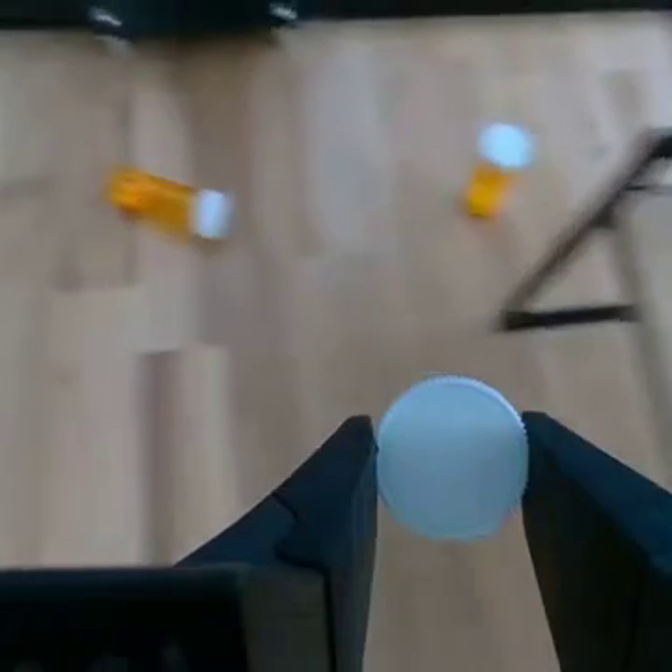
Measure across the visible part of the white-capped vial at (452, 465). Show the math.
Real span ≈ 2.7 cm
Edges: (452, 376), (452, 538)
Apparent span = 538 − 376 = 162 px
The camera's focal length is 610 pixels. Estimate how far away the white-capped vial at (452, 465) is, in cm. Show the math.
Distance = focal length × real span ÷ apparent span = 610 × 2.7 ÷ 162 = 10.2 cm
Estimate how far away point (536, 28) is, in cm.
42.4
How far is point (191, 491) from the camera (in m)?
0.31
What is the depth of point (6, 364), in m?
0.32
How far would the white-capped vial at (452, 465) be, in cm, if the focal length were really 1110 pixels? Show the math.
Distance = focal length × real span ÷ apparent span = 1110 × 2.7 ÷ 162 = 18.5 cm
